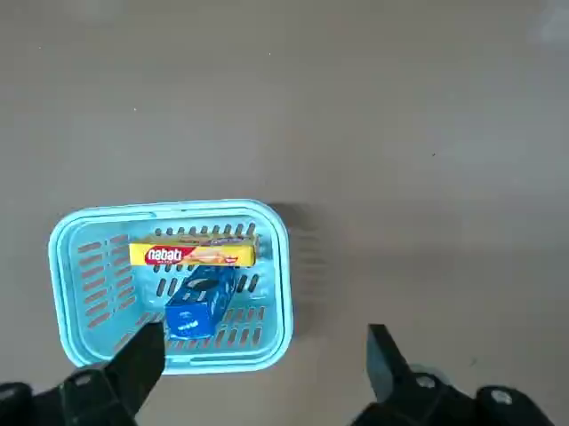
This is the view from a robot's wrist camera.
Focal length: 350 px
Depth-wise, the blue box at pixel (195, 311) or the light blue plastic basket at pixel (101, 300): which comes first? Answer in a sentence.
Of the blue box at pixel (195, 311) and the light blue plastic basket at pixel (101, 300), the camera is closer to the blue box.

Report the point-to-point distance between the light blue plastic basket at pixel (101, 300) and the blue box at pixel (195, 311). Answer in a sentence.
Going straight from the light blue plastic basket at pixel (101, 300) to the blue box at pixel (195, 311) covers 18.4 cm.

